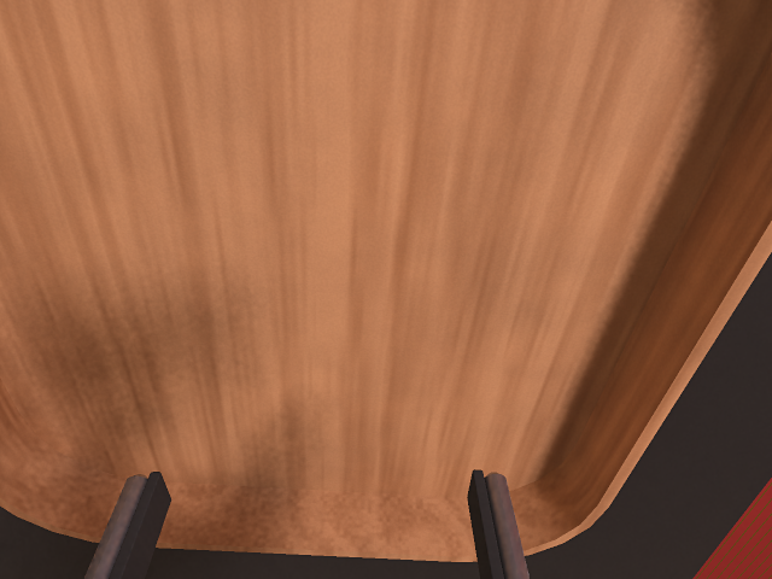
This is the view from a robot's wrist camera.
> The point at x=274, y=40 within 6 cm of the fingers' ends? Format: JSON
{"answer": false}
> Is the gripper more to the left than the point at x=765, y=281 is? Format: JSON
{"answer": true}
> Please find the distance between the tray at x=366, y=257 and the gripper's fingertips. In centimetres, please. No need to be exact. Format: JSON
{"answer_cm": 9}
> How far must you still advance to be level with the point at x=97, y=420 in centimetres? No need to be exact. Format: JSON
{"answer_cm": 10}
> how much left or right till im lined up with the point at x=97, y=420
In centimetres, please. No need to be exact. Format: JSON Use signs: + is right.
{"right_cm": -12}
